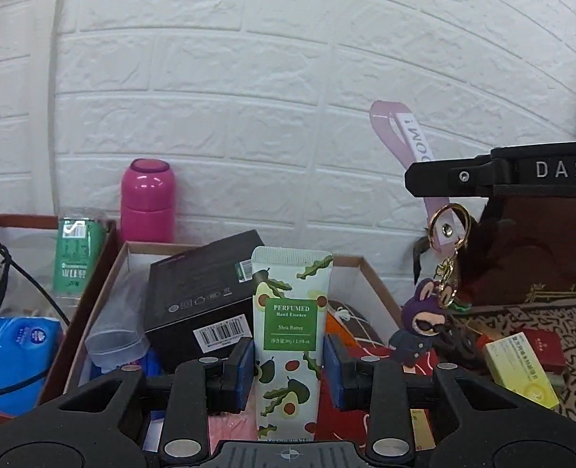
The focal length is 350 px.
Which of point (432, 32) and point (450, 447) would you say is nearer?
point (450, 447)

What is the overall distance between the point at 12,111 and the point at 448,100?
56.5cm

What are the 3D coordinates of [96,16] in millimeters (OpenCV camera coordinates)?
(-216, -253, 305)

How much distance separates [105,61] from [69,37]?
0.198 ft

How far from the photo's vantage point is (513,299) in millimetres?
576

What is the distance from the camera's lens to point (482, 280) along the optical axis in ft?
1.74

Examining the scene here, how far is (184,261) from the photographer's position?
280 mm

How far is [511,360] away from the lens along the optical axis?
1.203ft

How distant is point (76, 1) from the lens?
28.9 centimetres

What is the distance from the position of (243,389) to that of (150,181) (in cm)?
29.6

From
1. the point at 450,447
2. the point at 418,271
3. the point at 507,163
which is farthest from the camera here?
the point at 418,271

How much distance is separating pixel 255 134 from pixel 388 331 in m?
0.26

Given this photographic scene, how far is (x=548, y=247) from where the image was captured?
53.9 cm

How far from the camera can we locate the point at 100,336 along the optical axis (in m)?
0.20

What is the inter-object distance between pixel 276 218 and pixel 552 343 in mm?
441

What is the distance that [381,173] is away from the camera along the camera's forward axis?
0.45 m

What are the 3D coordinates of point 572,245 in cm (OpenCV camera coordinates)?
(58.1, 1.0, 55.2)

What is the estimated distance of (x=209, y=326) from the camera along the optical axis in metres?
0.22

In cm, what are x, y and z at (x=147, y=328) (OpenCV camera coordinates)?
(-9.1, 6.0, 21.1)

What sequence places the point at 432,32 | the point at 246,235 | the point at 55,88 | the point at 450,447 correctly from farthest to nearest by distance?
the point at 432,32
the point at 55,88
the point at 246,235
the point at 450,447

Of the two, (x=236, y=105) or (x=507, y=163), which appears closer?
(x=507, y=163)

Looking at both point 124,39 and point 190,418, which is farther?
point 124,39

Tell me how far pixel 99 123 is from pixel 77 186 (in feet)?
0.28
